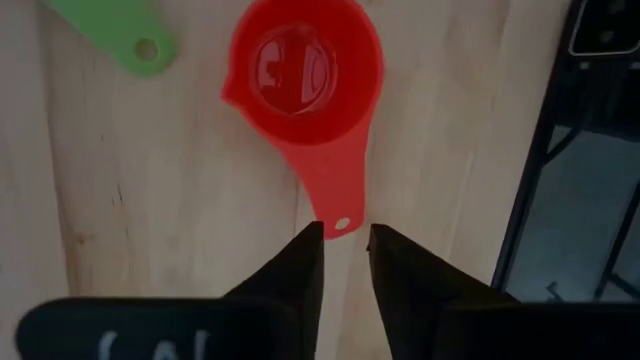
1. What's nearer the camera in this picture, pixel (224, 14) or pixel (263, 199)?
pixel (224, 14)
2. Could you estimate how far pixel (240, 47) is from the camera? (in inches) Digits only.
5.9
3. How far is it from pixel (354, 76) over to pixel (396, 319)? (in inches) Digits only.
5.4
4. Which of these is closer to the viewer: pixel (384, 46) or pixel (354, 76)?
pixel (354, 76)
